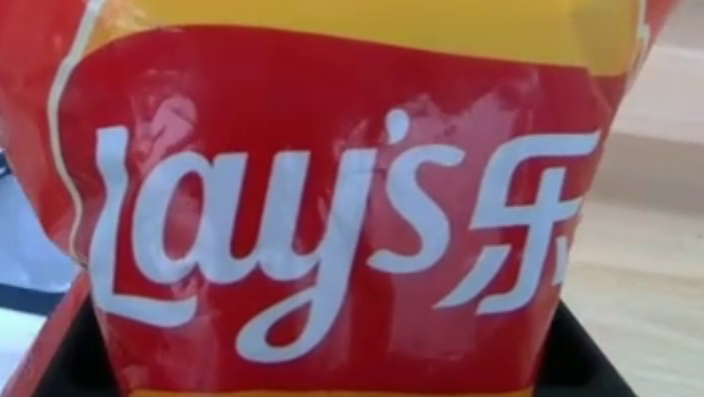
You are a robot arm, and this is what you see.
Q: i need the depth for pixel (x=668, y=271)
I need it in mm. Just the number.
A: 400
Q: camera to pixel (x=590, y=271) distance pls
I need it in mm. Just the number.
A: 390
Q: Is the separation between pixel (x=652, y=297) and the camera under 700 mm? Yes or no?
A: yes
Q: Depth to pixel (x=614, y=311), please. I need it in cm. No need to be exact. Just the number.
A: 36
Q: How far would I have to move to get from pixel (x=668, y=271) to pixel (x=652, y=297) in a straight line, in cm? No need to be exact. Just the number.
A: 3
